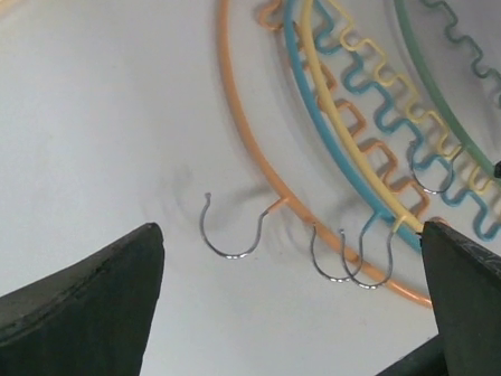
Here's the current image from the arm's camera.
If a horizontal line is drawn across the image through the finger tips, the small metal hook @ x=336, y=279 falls below it.
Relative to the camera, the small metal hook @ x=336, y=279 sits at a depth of 40 cm.
